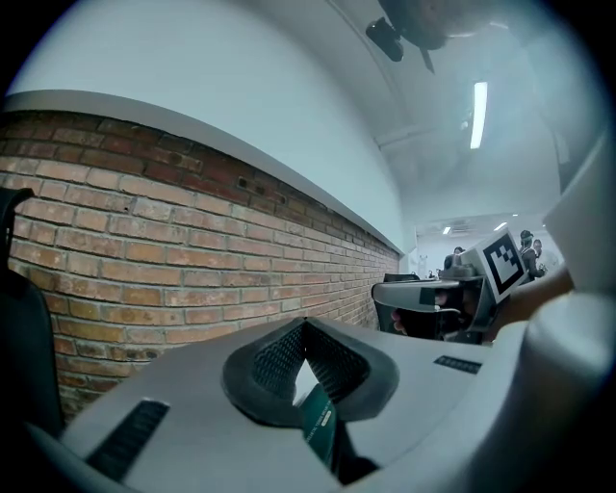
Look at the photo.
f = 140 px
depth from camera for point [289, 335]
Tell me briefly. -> Close to 9cm.
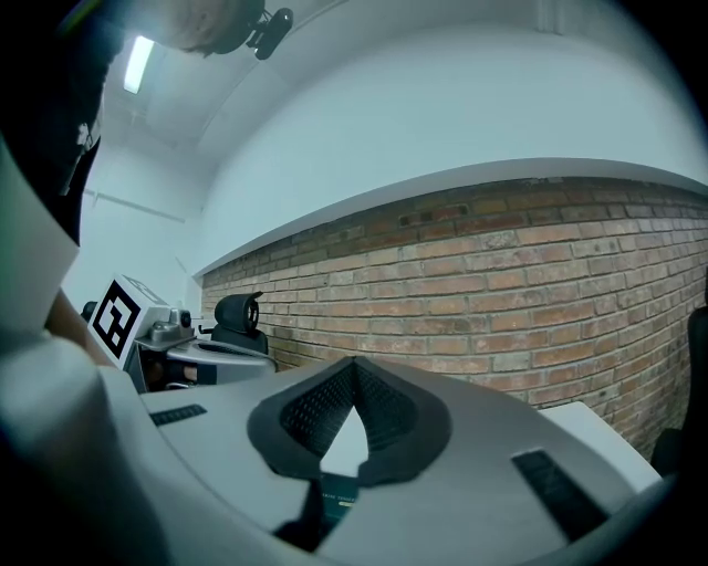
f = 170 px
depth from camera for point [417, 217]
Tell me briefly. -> Close to 51cm.
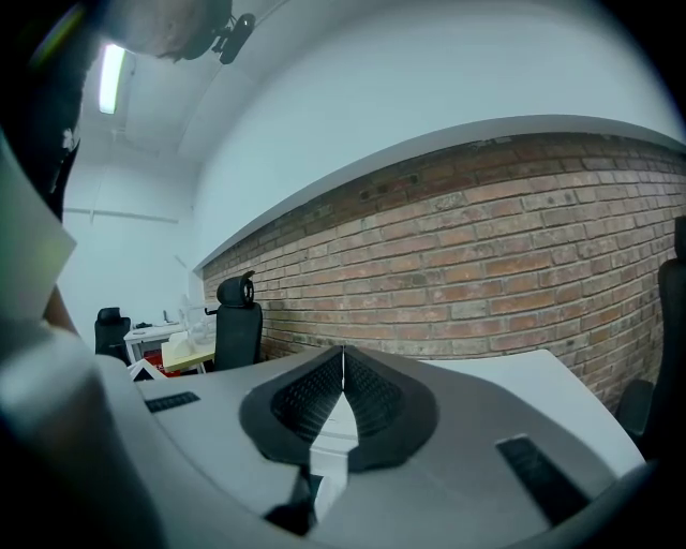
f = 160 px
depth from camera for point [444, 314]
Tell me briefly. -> Close to 45cm.
